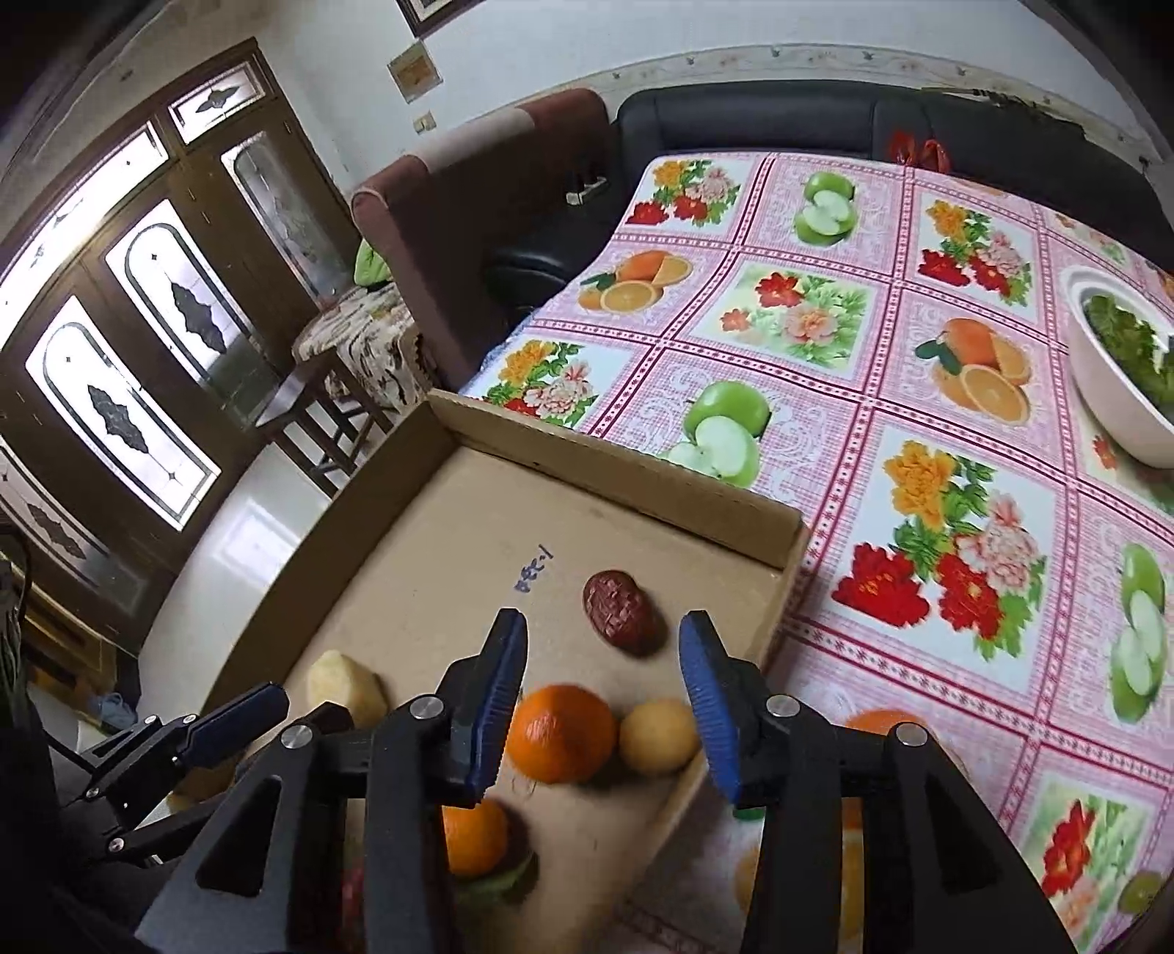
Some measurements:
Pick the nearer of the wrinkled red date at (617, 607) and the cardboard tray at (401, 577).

wrinkled red date

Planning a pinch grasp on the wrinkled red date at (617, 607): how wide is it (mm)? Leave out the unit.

22

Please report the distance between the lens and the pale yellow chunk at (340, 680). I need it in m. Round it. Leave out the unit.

0.16

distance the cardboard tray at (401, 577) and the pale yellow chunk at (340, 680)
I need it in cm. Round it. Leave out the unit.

7

